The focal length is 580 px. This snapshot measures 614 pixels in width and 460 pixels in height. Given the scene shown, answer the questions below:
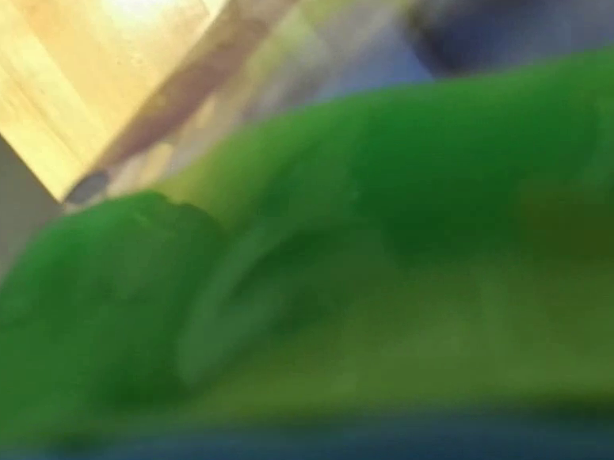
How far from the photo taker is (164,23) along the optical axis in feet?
1.06

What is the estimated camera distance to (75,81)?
0.36 m

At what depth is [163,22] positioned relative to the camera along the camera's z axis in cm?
32.2

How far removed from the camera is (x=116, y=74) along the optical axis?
1.147 ft

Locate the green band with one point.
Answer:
[403,162]

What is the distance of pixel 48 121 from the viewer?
0.38 metres

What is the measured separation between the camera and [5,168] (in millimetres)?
1718
